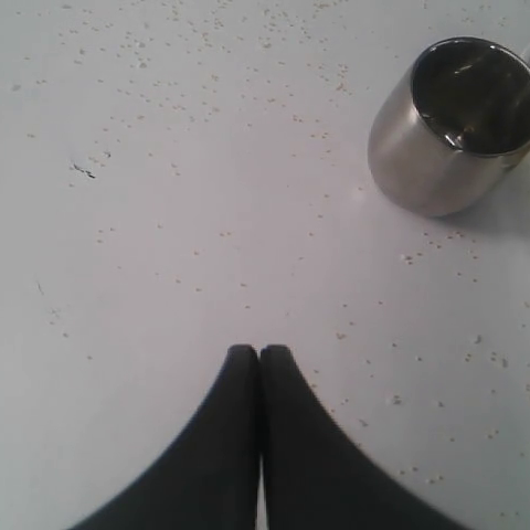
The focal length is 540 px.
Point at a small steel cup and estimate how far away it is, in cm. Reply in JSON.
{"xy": [464, 116], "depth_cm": 29.6}
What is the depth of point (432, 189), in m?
0.271
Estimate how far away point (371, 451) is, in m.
0.260
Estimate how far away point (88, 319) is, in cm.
27.0
